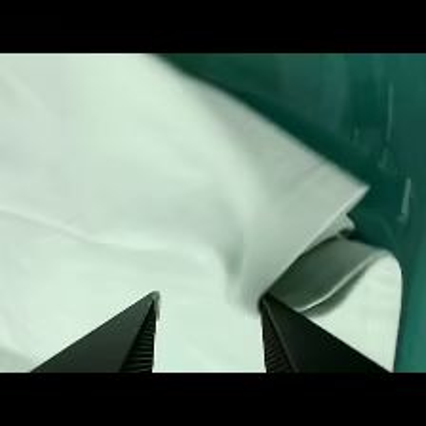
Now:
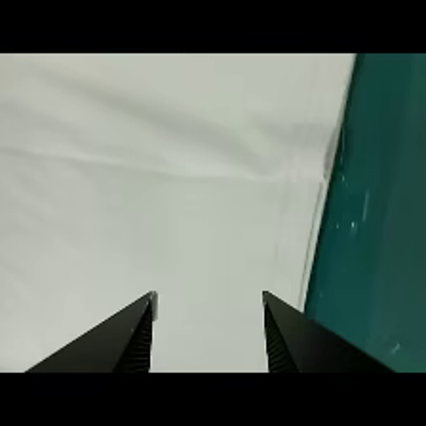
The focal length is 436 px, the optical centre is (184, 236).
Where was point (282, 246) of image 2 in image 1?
hidden
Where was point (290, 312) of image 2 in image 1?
on the gripper
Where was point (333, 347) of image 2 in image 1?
on the gripper
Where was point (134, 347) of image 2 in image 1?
on the gripper
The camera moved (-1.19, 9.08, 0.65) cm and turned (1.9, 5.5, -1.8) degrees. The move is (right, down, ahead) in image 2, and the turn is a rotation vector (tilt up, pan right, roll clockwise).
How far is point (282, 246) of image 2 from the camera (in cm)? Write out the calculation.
In image 1: hidden, so can't triangulate
Depth by eye ≈ 30.9 cm
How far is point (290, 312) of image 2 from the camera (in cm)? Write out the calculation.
In image 1: it moves with the camera, so can't triangulate
Depth by eye ≈ 14.1 cm
